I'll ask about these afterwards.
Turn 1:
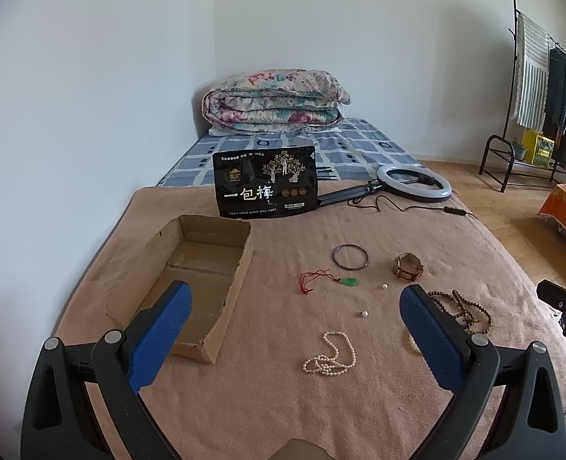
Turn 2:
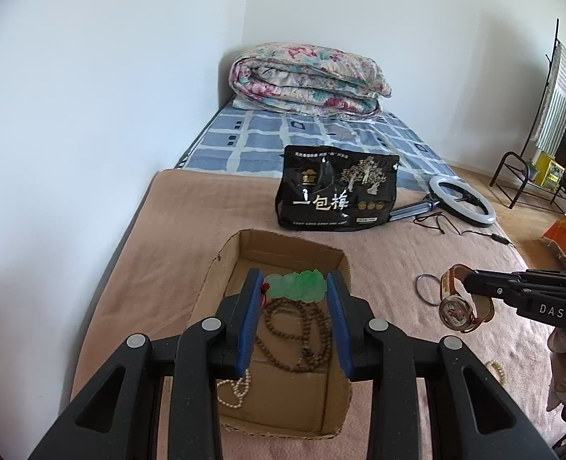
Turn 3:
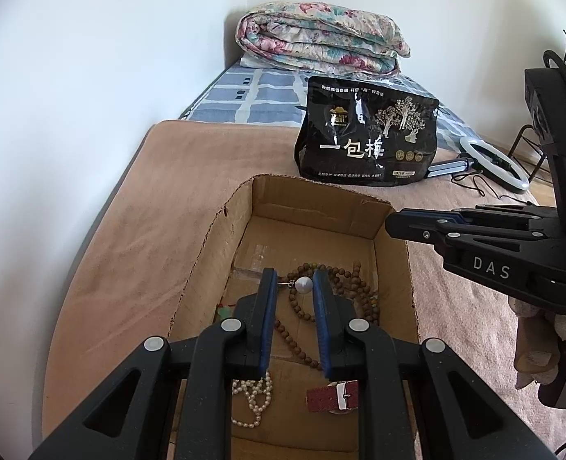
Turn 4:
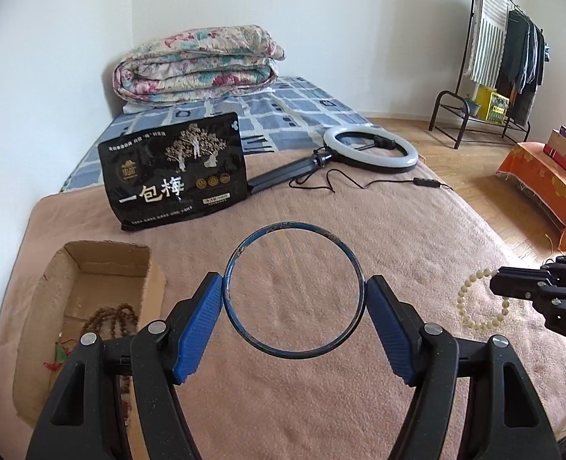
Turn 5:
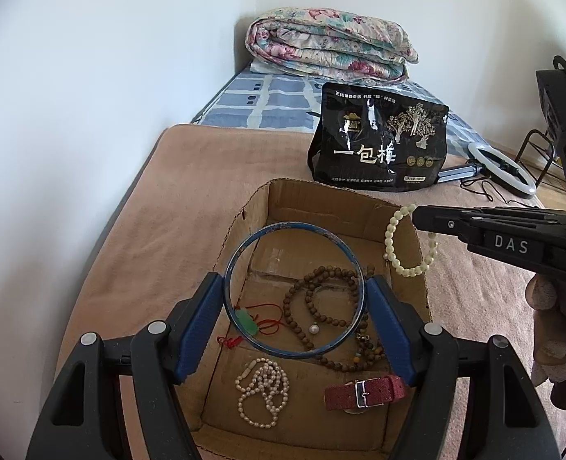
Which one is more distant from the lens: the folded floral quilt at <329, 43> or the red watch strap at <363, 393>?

the folded floral quilt

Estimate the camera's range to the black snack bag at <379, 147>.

34.7 cm

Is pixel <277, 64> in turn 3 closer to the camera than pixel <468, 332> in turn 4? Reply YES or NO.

NO

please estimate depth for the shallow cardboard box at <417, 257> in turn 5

21.8 cm

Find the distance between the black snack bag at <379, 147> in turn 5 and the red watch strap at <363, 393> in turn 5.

32.7 cm

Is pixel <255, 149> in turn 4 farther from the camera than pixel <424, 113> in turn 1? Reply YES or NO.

NO

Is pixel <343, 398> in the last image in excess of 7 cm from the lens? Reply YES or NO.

YES

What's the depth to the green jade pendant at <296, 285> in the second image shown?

12.0 cm

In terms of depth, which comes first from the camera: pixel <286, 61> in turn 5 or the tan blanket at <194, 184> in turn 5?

the tan blanket at <194, 184> in turn 5

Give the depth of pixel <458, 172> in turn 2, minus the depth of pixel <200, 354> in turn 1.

138.7 cm

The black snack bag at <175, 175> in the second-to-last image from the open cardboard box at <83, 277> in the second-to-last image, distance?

22.2 cm

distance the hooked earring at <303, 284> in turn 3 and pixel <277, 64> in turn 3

101.7 cm

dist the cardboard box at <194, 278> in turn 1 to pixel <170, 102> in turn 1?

77.4 cm

